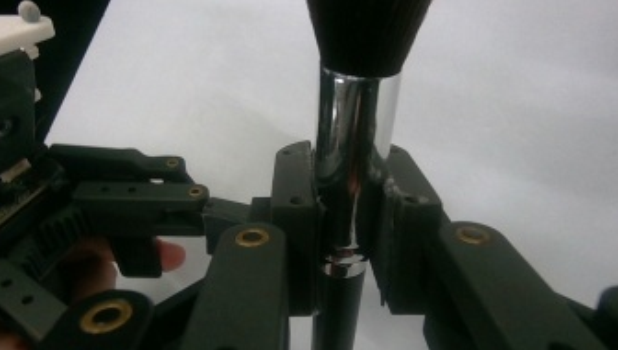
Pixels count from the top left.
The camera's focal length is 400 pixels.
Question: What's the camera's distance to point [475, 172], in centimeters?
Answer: 16.1 centimeters

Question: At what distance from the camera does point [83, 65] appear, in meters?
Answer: 0.397 meters

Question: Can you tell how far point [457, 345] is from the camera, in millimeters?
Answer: 72 millimeters

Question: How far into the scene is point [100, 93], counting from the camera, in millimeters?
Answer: 363 millimeters

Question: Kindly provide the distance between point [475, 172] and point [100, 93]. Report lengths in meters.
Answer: 0.334 meters

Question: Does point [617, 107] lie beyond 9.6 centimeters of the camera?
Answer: Yes

